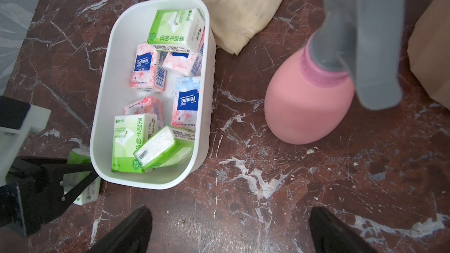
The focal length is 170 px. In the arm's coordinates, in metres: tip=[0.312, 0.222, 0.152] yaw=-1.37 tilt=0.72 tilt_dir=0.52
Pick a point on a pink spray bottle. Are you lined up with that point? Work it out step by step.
Pink spray bottle: pixel (347, 58)
Going straight down, the gripper lands at: (258, 179)
Gap right in the image ≈ 0.057 m
Gap up in the image ≈ 0.067 m
Image right, in the arm's axes = (cos(yaw), sin(yaw)) = (cos(-1.37), sin(-1.37)) = (0.199, -0.980)
Image up, in the arm's axes = (-sin(yaw), cos(yaw)) = (0.980, 0.199)
Move = gap right * image right + gap up * image up = 0.057 * (0.199, -0.980) + 0.067 * (0.980, 0.199) = (0.077, -0.043) m
Goal = tip + move = (0.312, 0.222) + (0.077, -0.043) = (0.389, 0.179) m
Distance to move = sqrt(0.077^2 + (-0.043)^2) = 0.088 m
Lined up (within 0.02 m)? 0.088 >= 0.02, so no
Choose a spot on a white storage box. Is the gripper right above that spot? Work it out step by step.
White storage box: pixel (130, 30)
Going straight down, the gripper lands at: (258, 179)
Gap right in the image ≈ -0.199 m
Gap up in the image ≈ 0.219 m
Image right, in the arm's axes = (cos(yaw), sin(yaw)) = (cos(-1.37), sin(-1.37)) = (0.199, -0.980)
Image up, in the arm's axes = (-sin(yaw), cos(yaw)) = (0.980, 0.199)
Move = gap right * image right + gap up * image up = -0.199 * (0.199, -0.980) + 0.219 * (0.980, 0.199) = (0.175, 0.239) m
Goal = tip + move = (0.312, 0.222) + (0.175, 0.239) = (0.487, 0.461) m
Distance to move = sqrt(0.175^2 + 0.239^2) = 0.296 m
Lined up (within 0.02 m)? 0.296 >= 0.02, so no
